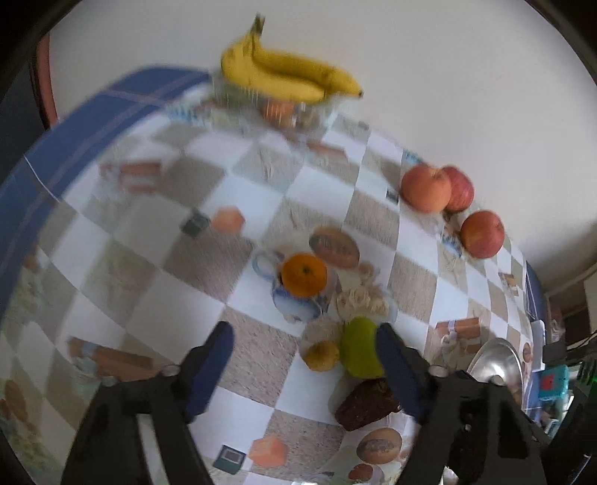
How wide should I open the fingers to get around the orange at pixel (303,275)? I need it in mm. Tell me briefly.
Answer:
I'd estimate 37 millimetres.
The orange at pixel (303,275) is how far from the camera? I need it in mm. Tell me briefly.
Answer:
I'd say 176 millimetres.
